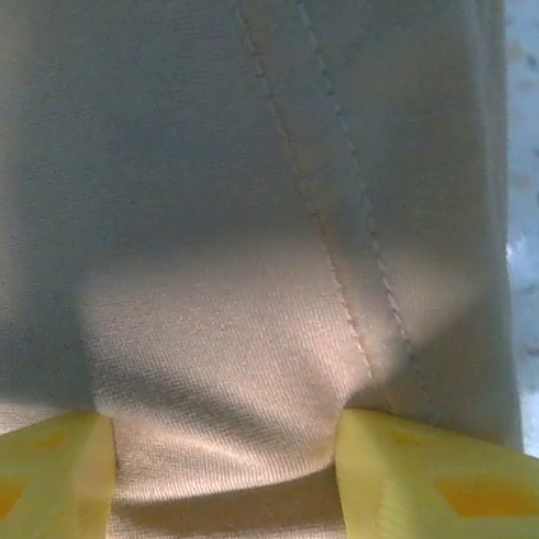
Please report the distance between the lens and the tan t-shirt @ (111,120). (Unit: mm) 69
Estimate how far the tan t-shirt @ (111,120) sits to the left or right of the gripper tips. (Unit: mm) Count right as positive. -14
